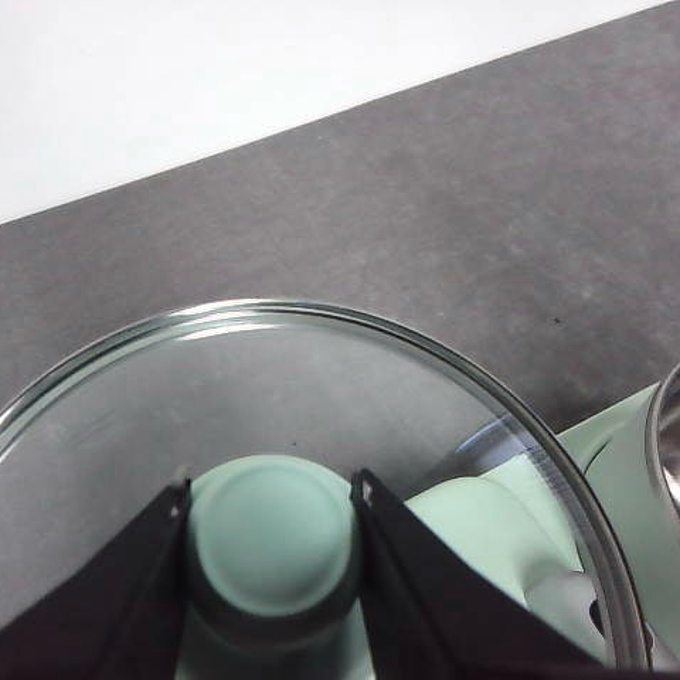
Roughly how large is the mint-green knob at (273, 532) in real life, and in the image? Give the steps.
Real span ≈ 2.9 cm
Edge pixels: (273, 455), (273, 645)
Span in the image = 645 - 455 = 190 px
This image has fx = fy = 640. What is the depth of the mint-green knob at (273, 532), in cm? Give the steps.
Depth = focal length * real span / span in the image = 640 * 2.9 / 190 = 9.8 cm
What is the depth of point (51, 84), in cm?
46.7
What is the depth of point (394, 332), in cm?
17.5
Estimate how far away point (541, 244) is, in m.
0.530
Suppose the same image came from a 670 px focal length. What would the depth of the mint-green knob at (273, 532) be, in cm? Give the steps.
Depth = focal length * real span / span in the image = 670 * 2.9 / 190 = 10.2 cm
